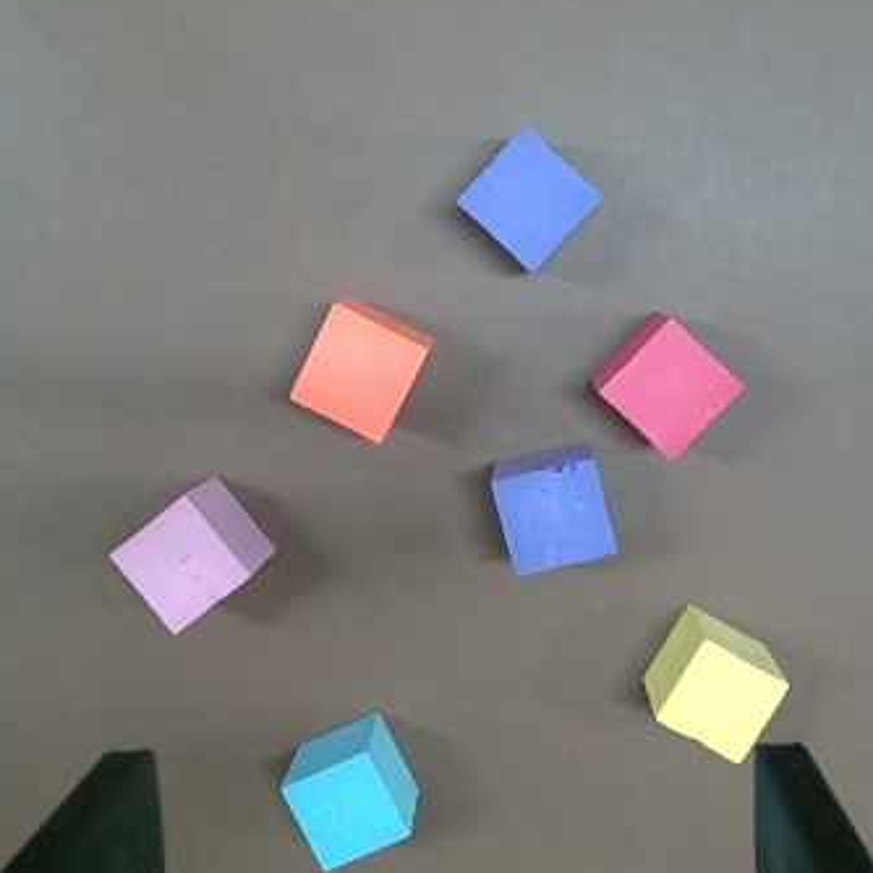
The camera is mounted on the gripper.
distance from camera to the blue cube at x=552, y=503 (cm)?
About 58.7 centimetres

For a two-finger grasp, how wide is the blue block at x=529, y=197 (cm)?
About 5.8 centimetres

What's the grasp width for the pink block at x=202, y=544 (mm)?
About 75 millimetres

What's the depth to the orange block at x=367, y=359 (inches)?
About 22.6 inches

